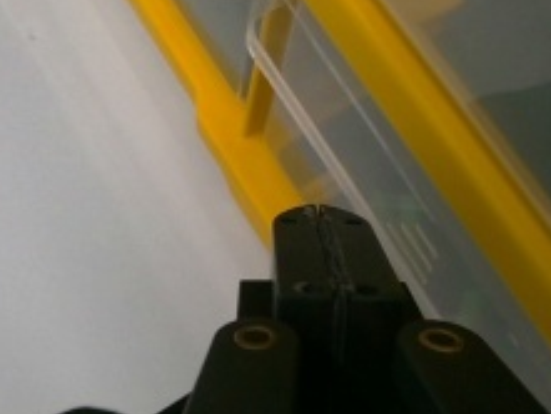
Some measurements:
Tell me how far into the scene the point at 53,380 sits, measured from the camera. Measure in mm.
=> roughly 175 mm
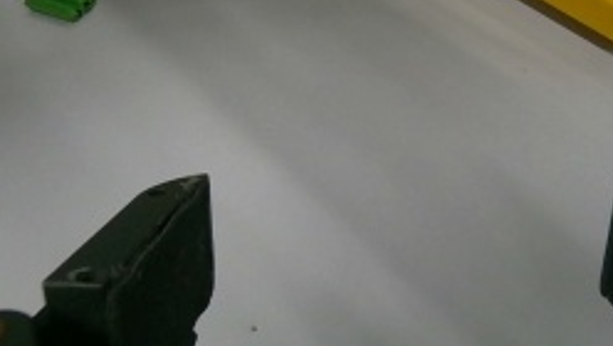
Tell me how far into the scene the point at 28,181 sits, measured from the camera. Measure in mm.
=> roughly 197 mm
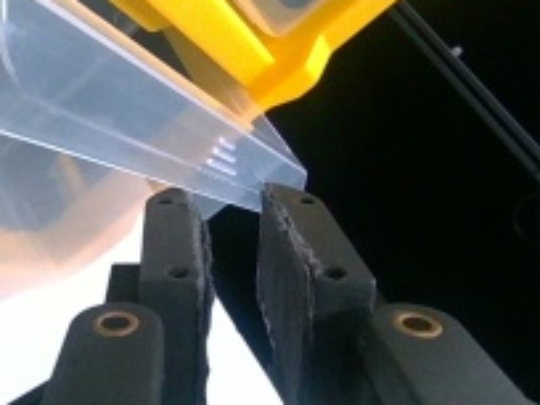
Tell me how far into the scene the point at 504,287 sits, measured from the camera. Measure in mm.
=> roughly 1225 mm
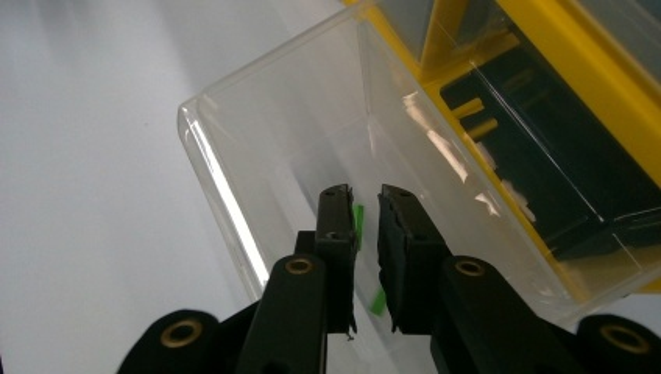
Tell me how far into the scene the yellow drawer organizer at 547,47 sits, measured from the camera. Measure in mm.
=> roughly 98 mm
